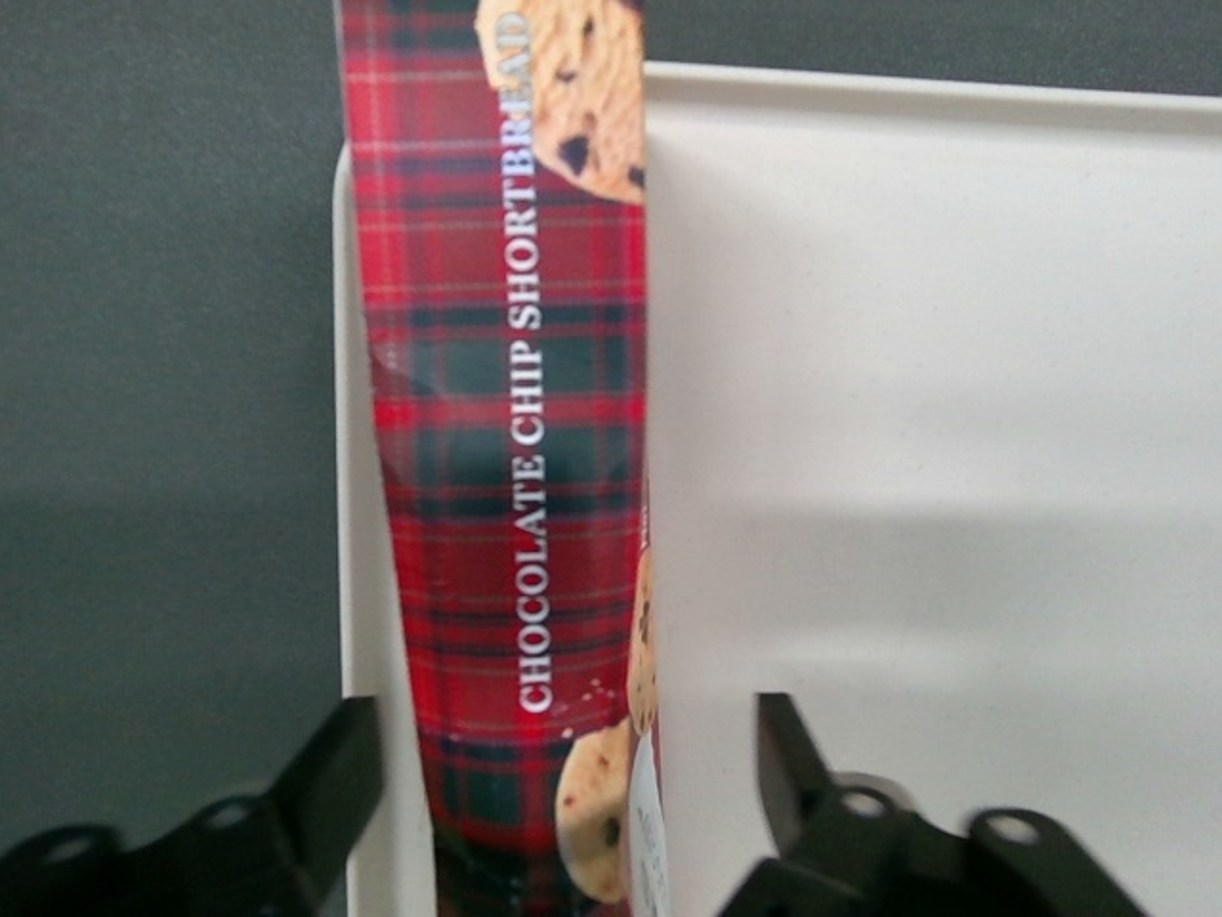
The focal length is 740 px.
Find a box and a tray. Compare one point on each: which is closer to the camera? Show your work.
Box: at (506, 423), depth ≈ 9.7 cm
Tray: at (917, 383), depth ≈ 19.2 cm
Comparison: 9.7 < 19.2
Closer to the camera: box
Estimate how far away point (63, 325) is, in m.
0.18
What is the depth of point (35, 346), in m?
0.18
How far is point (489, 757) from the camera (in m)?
0.10
